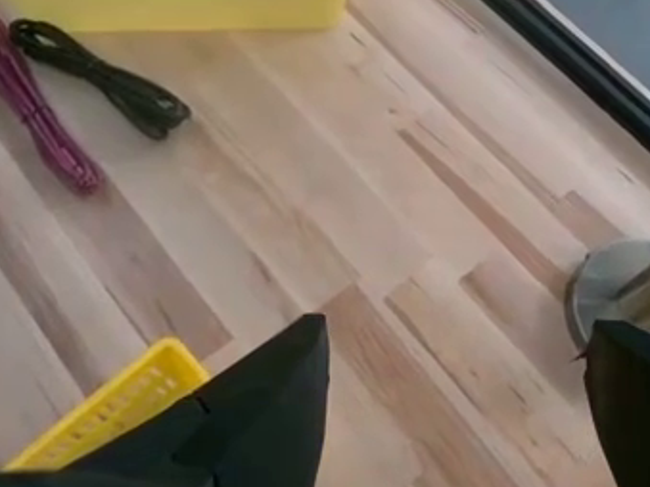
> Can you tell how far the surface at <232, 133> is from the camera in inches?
18.5 in
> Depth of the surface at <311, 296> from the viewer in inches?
16.5 in
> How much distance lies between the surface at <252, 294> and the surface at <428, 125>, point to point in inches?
7.2 in
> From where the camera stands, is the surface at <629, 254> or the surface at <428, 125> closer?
the surface at <629, 254>
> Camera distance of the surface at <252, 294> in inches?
16.6 in
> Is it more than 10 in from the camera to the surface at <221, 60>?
yes
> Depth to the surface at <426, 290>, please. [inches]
16.4 in
